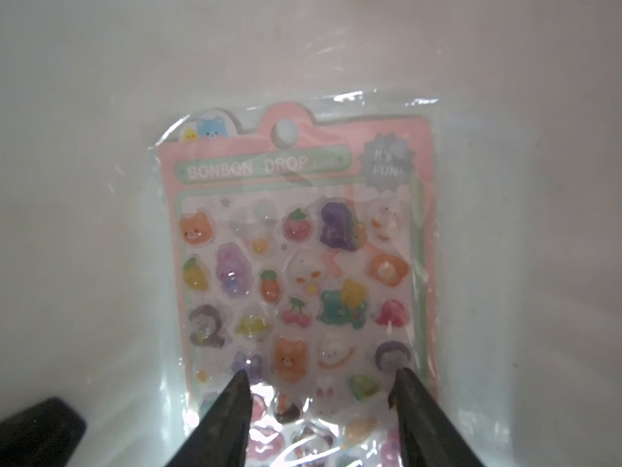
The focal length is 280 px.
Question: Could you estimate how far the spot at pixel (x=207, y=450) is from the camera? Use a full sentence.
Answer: In this image, the depth of the spot at pixel (x=207, y=450) is roughly 0.066 meters.

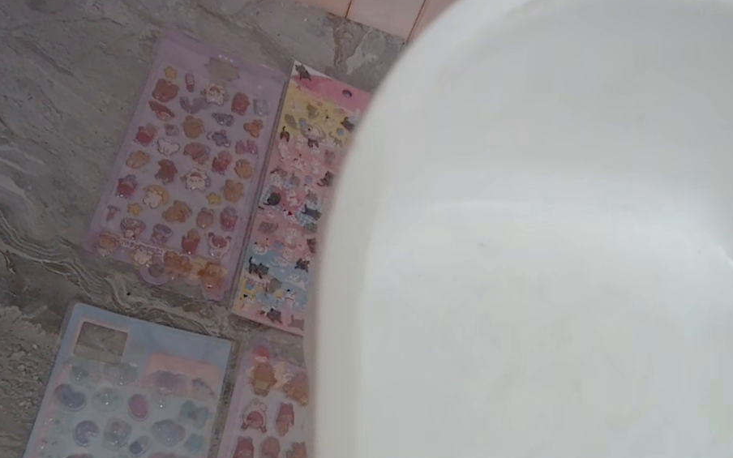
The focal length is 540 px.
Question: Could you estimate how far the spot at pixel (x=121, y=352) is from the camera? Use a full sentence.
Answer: In this image, the depth of the spot at pixel (x=121, y=352) is roughly 0.301 meters.

